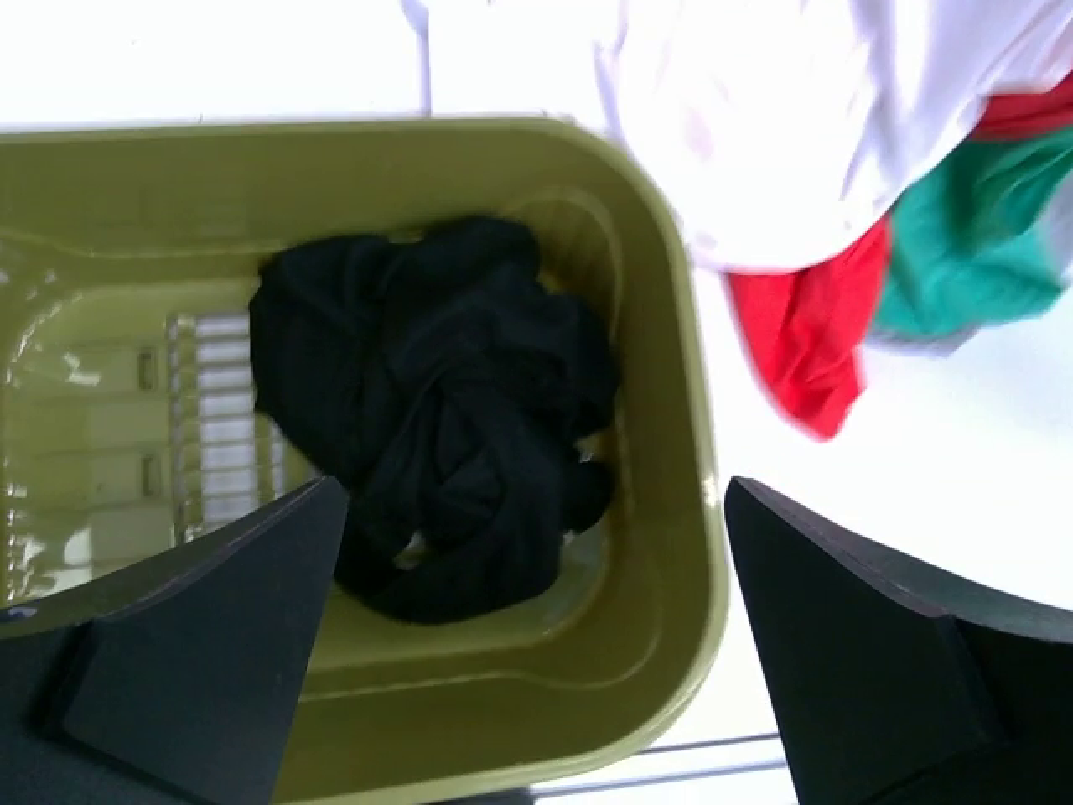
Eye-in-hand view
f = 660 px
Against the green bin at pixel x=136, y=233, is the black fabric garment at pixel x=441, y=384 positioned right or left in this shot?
Right.
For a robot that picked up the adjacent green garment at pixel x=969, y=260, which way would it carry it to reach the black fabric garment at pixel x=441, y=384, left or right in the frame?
Left.
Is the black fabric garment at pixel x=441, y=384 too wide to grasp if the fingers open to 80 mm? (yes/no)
Yes.
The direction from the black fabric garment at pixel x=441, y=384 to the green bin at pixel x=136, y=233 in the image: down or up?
Up.
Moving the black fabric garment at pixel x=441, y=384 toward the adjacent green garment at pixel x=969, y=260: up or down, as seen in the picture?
Up.
